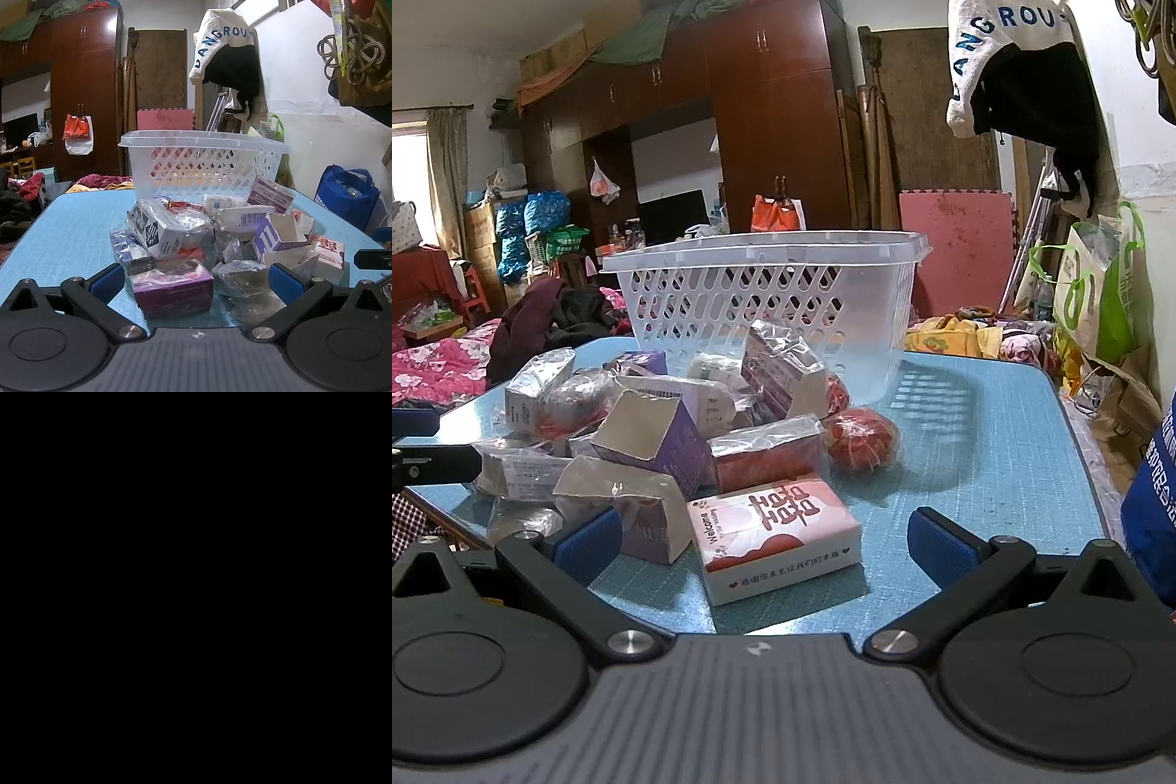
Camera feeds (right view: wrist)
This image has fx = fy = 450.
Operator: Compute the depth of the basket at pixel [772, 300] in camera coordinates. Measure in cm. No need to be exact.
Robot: Maybe 34cm.
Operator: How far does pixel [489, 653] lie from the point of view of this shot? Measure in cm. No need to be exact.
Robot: It's roughly 4cm from the lens.
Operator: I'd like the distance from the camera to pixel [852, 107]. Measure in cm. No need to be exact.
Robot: Its depth is about 235cm.
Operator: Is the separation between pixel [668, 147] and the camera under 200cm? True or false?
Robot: false
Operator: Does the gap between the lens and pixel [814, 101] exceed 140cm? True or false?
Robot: true
